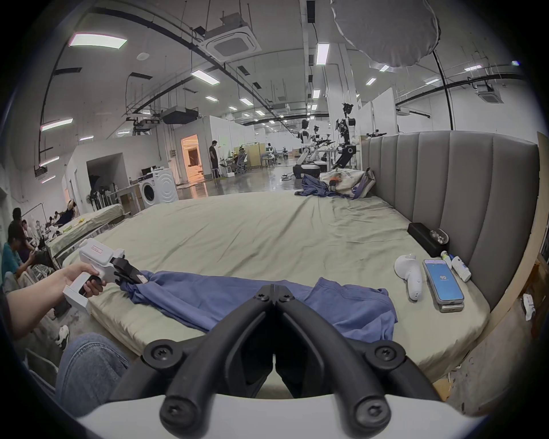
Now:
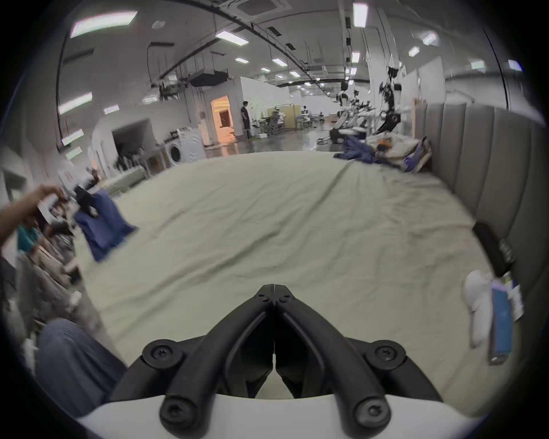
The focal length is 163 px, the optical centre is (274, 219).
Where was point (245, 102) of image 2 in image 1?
[214, 141]
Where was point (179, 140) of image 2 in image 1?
[152, 179]
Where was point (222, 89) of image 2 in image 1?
[192, 127]
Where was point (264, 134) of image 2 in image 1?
[231, 173]
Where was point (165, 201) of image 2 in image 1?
[159, 237]
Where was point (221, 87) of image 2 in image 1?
[191, 126]
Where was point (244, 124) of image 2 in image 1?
[212, 163]
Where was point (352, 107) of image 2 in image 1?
[313, 143]
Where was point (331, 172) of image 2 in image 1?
[293, 207]
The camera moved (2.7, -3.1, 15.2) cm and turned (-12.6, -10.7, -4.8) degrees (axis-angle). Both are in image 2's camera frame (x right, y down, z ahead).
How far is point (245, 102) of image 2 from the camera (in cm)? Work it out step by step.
Match in image 1: (214, 141)
Lens distortion: too large to triangulate
Depth by eye: about 550.8 cm
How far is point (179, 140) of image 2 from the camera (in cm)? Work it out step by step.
Match in image 1: (152, 179)
Lens distortion: too large to triangulate
Depth by eye: about 244.7 cm
